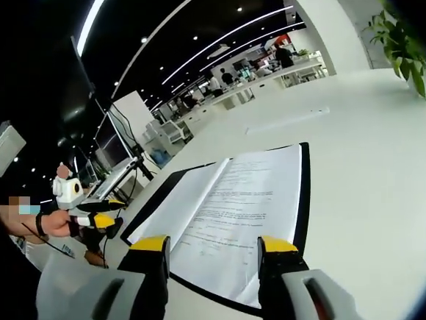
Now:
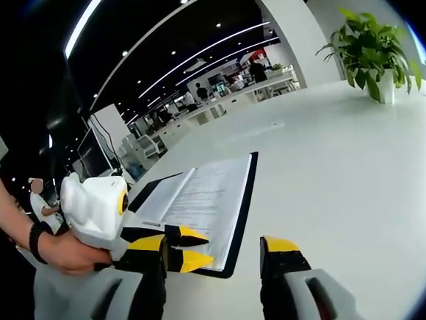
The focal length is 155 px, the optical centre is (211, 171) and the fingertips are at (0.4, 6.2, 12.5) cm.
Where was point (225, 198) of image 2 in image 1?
[274, 198]
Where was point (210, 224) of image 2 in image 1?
[259, 229]
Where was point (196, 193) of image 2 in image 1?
[234, 190]
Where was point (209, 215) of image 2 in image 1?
[256, 217]
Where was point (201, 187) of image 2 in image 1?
[240, 184]
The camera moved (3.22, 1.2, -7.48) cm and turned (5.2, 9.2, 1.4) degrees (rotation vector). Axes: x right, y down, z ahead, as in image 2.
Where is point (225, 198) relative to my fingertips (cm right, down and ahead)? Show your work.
Match in image 1: (274, 198)
Lens distortion: too large to triangulate
Estimated depth ~ 29.4 cm
Right of the camera = (x - centre x) * depth / focal length = (225 - 211) * 29.4 / 155 = 2.7 cm
Down from the camera = (y - centre y) * depth / focal length = (198 - 171) * 29.4 / 155 = 5.1 cm
Offset = (right, down, depth) - fingertips = (2.7, 5.1, 29.4) - (0.4, 6.2, 12.5) = (2.3, -1.1, 16.9) cm
Between the fingers? no
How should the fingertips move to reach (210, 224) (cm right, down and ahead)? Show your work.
Match in image 1: (259, 229)
Lens distortion: too large to triangulate
Estimated depth ~ 25.1 cm
Right of the camera ~ -0.1 cm
Down from the camera ~ 9.0 cm
Offset = (right, down, depth) - fingertips = (-0.1, 9.0, 25.1) - (0.4, 6.2, 12.5) = (-0.5, 2.8, 12.6) cm
Between the fingers? no
